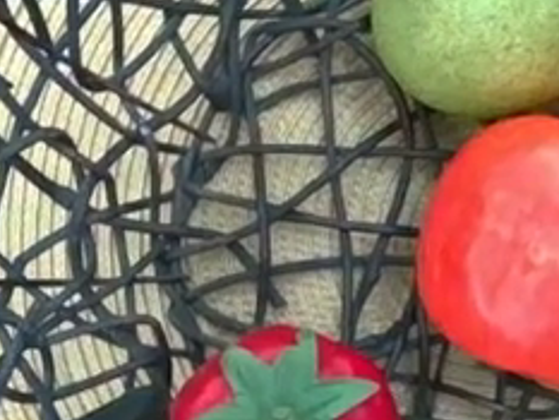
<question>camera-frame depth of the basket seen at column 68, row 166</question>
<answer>roughly 23.9 cm</answer>
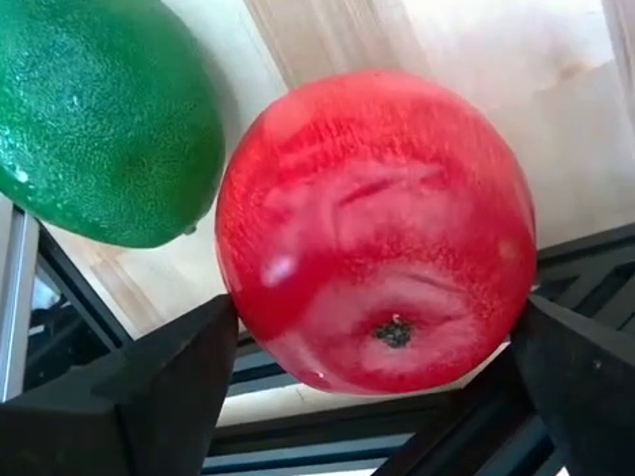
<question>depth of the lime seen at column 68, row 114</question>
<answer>roughly 10.1 cm</answer>
